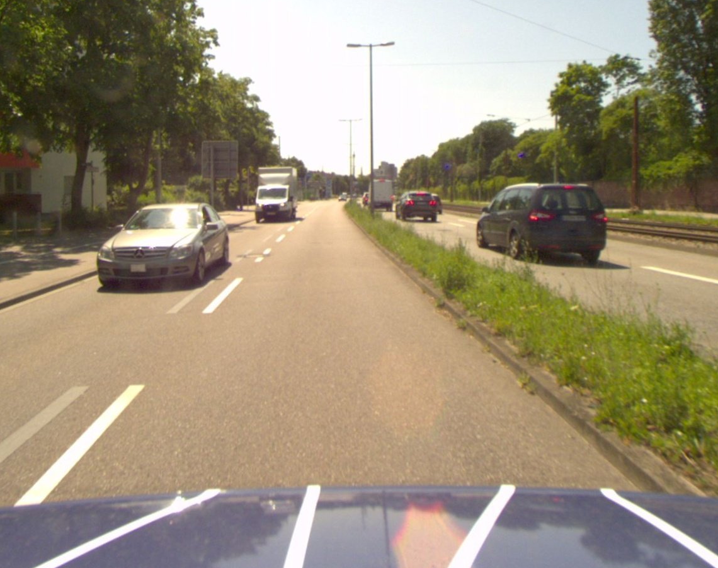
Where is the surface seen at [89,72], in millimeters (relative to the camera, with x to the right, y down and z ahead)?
(-10878, -8413, 21141)

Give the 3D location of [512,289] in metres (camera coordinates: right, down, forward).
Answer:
(2.30, 0.02, 9.16)

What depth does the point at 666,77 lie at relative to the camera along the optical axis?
1396 inches

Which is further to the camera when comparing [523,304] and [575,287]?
[575,287]

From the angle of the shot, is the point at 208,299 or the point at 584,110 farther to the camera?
the point at 584,110

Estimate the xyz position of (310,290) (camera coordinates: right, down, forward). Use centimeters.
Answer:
(-93, 7, 1042)

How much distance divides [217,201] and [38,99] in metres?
28.9

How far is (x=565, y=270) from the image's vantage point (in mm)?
13275

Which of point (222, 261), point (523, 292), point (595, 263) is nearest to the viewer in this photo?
point (523, 292)

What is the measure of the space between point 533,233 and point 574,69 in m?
45.9

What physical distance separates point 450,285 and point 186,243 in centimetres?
486

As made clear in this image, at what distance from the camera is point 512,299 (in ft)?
26.6

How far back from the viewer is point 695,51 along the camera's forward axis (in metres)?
33.5

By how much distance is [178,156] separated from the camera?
53.5m

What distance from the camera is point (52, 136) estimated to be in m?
21.2

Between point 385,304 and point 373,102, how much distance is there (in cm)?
1988

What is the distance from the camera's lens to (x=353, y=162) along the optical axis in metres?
54.6

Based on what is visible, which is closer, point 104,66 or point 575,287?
point 575,287

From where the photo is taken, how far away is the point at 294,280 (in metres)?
11.1

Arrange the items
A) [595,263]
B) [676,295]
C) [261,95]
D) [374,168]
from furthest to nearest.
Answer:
[261,95] > [374,168] > [595,263] > [676,295]

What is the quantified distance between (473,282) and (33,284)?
7.89 m

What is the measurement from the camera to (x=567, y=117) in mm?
51816

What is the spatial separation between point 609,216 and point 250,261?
27.3 ft
